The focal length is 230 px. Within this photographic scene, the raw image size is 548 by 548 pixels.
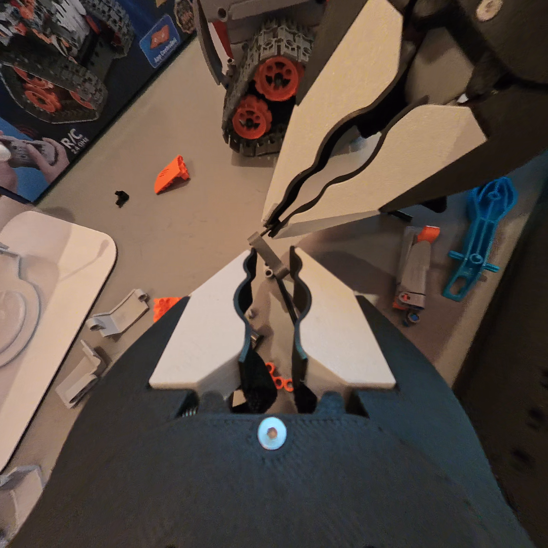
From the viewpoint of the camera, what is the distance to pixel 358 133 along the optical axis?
13.7cm

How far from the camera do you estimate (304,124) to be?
104 mm

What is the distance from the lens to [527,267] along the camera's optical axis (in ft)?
0.46

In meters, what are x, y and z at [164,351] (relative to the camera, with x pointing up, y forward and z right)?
(-0.024, 0.071, -0.034)

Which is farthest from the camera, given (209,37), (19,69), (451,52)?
(19,69)

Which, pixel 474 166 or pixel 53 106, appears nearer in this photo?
pixel 474 166

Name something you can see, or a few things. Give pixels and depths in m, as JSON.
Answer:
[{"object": "black axle", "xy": [286, 296], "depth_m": 0.176}, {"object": "grey motor", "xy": [415, 267], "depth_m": 0.150}, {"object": "blue box", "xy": [44, 104], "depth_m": 0.233}, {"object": "grey beam", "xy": [267, 256], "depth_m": 0.137}, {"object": "dark perforated mat", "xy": [519, 385], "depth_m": 0.121}, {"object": "orange wedge", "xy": [172, 175], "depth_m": 0.224}]

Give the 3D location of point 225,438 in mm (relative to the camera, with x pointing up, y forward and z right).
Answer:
(-35, 48, -10)

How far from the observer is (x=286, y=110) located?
22.4cm

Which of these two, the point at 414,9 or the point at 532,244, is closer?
the point at 414,9

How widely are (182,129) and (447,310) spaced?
12.08 inches

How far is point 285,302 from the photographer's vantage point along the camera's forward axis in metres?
0.18

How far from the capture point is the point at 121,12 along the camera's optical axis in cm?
24.1

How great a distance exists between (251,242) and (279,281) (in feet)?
0.17

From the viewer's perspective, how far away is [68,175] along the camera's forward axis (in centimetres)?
27.5

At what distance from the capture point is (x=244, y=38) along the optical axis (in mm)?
171

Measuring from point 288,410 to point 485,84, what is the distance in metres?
0.18

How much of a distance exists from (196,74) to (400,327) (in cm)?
35.6
